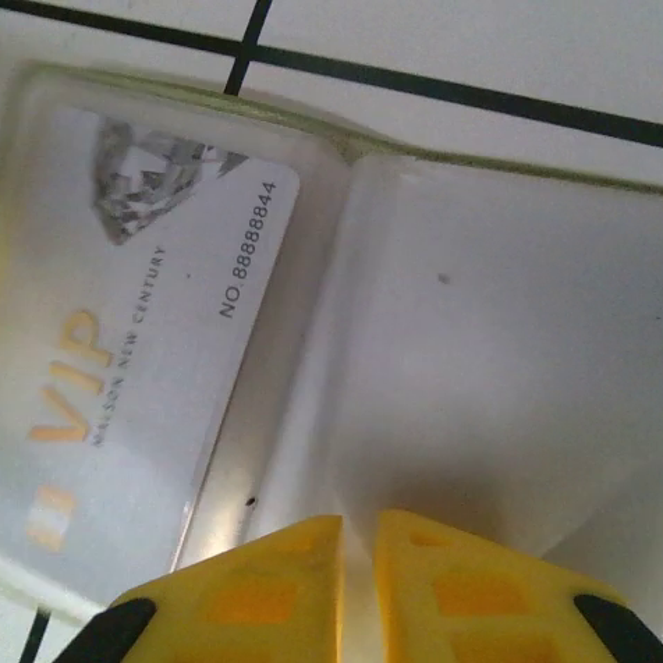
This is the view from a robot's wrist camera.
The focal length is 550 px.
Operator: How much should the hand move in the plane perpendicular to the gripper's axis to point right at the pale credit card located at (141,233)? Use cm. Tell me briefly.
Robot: 4.4 centimetres left and 4.2 centimetres up, then it's aligned.
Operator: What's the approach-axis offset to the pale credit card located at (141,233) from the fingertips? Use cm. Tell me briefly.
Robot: 4.1 centimetres forward.
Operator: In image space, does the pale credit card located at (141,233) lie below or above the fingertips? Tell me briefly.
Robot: The pale credit card located at (141,233) appears above the fingertips in the shot.
